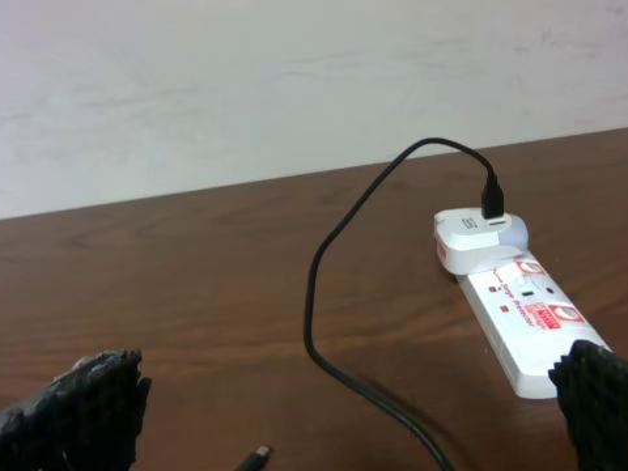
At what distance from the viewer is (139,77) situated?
547mm

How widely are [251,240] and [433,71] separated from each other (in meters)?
0.319

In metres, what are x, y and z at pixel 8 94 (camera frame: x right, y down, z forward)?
(-0.388, -0.179, 0.559)

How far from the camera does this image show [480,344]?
0.974 ft

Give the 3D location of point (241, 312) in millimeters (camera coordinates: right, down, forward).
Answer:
(-63, 67, 379)

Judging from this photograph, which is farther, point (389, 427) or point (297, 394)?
point (297, 394)

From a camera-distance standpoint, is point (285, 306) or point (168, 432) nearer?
point (168, 432)

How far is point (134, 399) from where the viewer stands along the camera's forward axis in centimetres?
9.5

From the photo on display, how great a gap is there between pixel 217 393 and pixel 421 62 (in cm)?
45.5

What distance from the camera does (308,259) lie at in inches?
16.79

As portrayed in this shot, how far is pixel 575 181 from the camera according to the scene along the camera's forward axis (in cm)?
46.1

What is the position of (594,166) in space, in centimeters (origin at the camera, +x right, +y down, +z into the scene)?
(33.4, -8.2, 48.1)

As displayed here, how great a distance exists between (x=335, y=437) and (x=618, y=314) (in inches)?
8.75

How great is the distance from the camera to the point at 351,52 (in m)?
0.529

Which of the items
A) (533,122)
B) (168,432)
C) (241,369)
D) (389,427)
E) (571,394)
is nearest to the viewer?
(571,394)

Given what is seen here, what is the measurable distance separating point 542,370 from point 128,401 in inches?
9.12

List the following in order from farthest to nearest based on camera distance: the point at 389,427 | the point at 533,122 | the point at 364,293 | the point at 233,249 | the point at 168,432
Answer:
the point at 533,122 > the point at 233,249 > the point at 364,293 > the point at 168,432 > the point at 389,427

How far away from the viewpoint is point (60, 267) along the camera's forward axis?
19.97 inches

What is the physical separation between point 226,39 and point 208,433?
44.3 cm

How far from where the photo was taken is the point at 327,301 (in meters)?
0.369

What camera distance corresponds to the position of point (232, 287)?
41.2 centimetres

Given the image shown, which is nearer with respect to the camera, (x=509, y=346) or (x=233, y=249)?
(x=509, y=346)

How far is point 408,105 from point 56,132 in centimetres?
47.3
